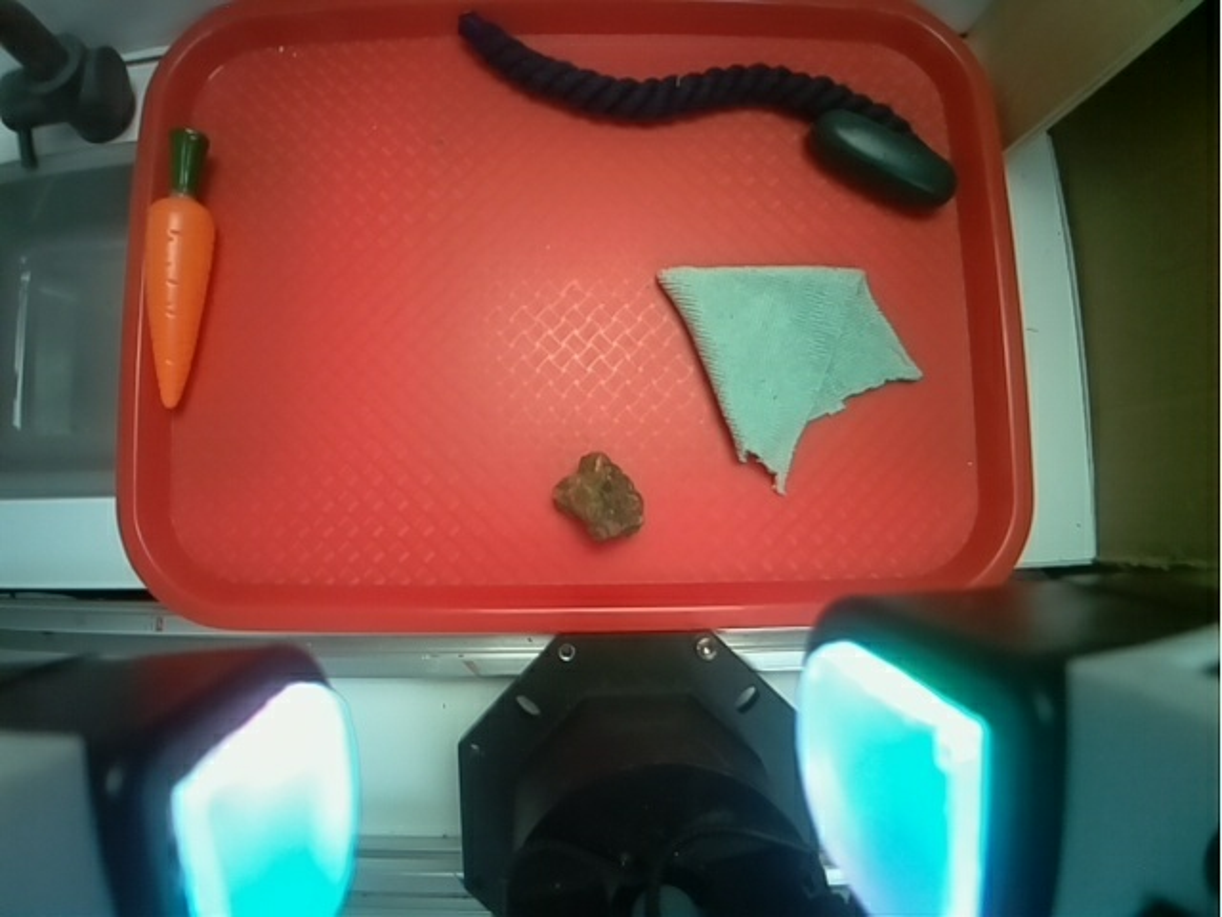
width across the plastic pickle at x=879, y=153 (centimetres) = 2.7
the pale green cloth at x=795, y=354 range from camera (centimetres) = 28.2
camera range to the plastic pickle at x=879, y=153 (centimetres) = 27.5
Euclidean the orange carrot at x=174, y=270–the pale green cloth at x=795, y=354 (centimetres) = 27.9
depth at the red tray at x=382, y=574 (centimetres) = 28.0
